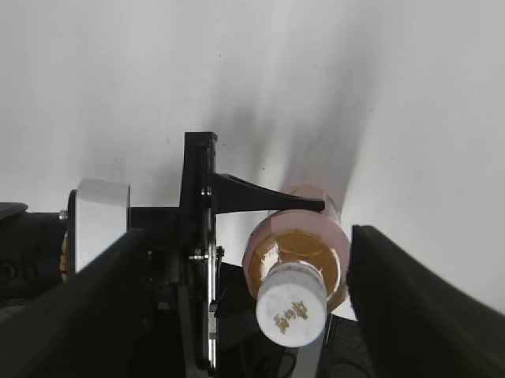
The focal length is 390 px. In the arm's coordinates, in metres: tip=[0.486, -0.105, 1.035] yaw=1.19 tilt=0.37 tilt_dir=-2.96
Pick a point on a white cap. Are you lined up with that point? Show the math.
White cap: pixel (292, 295)
Spot straight below the gripper: (287, 192)
Error right in the picture ≈ 0.010 m
Error up in the picture ≈ -0.030 m
Picture right, in the arm's axes = (cos(yaw), sin(yaw)) = (cos(1.19), sin(1.19)) = (0.372, 0.928)
Picture up, in the arm's axes = (-sin(yaw), cos(yaw)) = (-0.928, 0.372)
Move = error right × picture right + error up × picture up = 0.010 × (0.372, 0.928) + (-0.030) × (-0.928, 0.372) = (0.032, -0.002) m
Goal = tip + move = (0.486, -0.105) + (0.032, -0.002) = (0.518, -0.107) m
Distance to move = √(0.032² + (-0.002)²) = 0.032 m
Lined up (within 0.02 m)? 0.032 ≥ 0.02, so no
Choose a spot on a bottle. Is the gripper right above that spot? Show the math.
Bottle: pixel (295, 261)
Spot straight below the gripper: (287, 192)
Error right in the picture ≈ 0.009 m
Error up in the picture ≈ -0.023 m
Picture right, in the arm's axes = (cos(yaw), sin(yaw)) = (cos(1.19), sin(1.19)) = (0.372, 0.928)
Picture up, in the arm's axes = (-sin(yaw), cos(yaw)) = (-0.928, 0.372)
Move = error right × picture right + error up × picture up = 0.009 × (0.372, 0.928) + (-0.023) × (-0.928, 0.372) = (0.025, 0.000) m
Goal = tip + move = (0.486, -0.105) + (0.025, 0.000) = (0.511, -0.105) m
Distance to move = √(0.025² + 0.000²) = 0.025 m
Lined up (within 0.02 m)? 0.025 ≥ 0.02, so no
